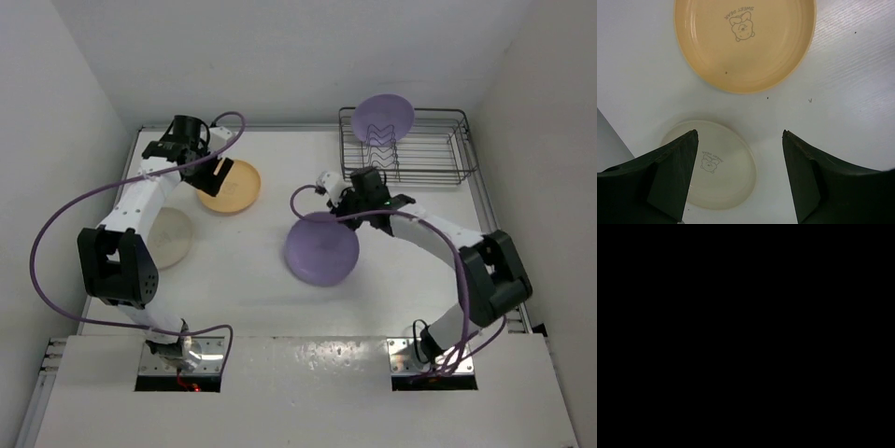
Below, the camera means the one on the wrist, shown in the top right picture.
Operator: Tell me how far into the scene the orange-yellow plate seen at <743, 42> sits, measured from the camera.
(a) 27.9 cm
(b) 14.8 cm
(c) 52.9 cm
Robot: a
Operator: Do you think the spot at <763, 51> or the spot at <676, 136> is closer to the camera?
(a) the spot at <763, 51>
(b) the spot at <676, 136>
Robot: a
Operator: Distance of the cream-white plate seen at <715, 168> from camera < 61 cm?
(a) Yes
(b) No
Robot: a
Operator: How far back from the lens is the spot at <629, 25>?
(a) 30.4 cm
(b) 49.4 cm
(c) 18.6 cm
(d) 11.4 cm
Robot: a
